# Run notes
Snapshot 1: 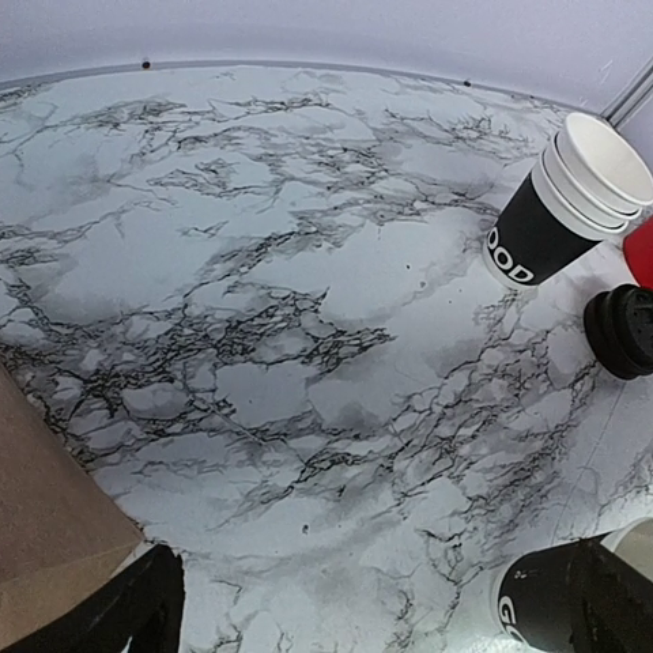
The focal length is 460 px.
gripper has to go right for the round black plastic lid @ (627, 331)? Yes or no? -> Yes.
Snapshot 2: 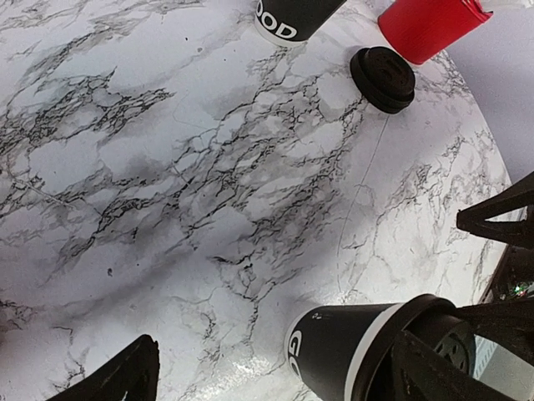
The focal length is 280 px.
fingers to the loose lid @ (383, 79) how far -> About 11.5 inches.
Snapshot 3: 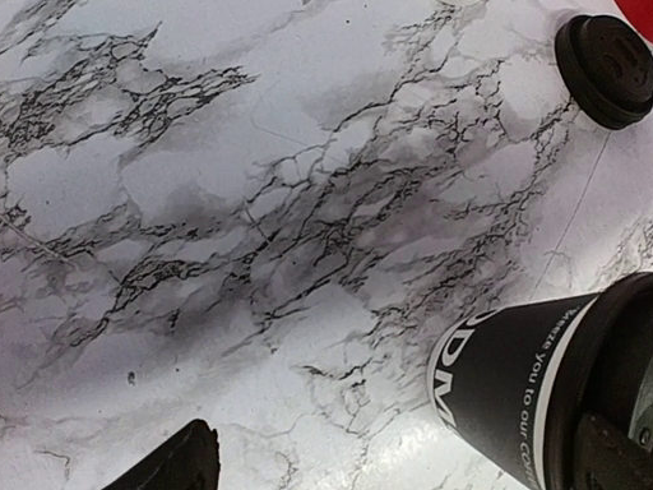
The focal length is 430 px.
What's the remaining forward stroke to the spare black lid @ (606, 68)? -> About 8.3 inches.
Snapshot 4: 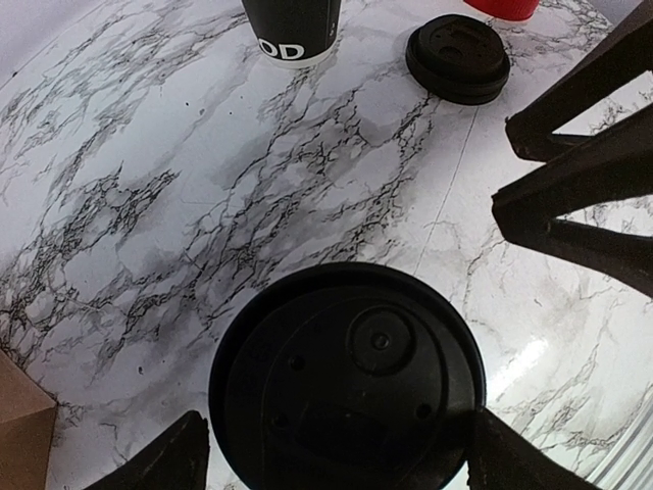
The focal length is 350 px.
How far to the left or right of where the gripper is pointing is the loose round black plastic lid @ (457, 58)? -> 3.8 inches right.
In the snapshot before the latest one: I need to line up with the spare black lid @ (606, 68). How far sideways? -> 5.6 inches right.
